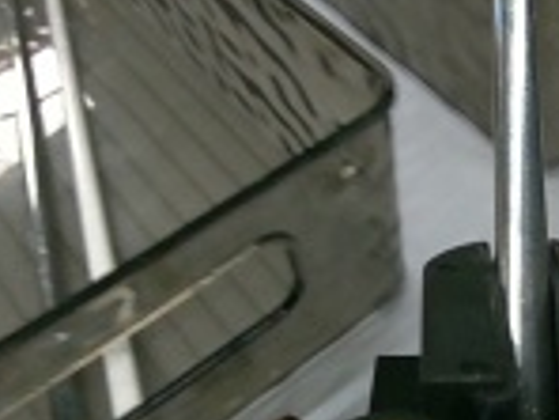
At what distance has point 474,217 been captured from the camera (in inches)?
9.40

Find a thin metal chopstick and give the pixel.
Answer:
(515,85)

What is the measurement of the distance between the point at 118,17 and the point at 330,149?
0.18m

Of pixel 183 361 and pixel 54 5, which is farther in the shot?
pixel 54 5

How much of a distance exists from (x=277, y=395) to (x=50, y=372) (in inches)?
2.82

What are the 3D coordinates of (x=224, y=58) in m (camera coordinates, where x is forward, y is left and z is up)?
(0.263, 0.015, 0.046)

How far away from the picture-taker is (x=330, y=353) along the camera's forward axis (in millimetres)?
221

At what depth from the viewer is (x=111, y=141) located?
282 mm

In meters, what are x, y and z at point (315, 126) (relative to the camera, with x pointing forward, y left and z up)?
(0.227, -0.011, 0.022)

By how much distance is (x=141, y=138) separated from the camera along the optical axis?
28.1cm

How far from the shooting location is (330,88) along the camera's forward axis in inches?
7.94

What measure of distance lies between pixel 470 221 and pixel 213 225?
10.4cm

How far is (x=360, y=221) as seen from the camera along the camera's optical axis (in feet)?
0.63

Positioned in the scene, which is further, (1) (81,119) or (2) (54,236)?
(1) (81,119)

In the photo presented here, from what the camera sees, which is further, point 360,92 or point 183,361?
point 183,361

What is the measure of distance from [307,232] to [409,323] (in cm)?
5.7

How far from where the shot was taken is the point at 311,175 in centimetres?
16.8

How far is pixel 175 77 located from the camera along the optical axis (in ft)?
0.97
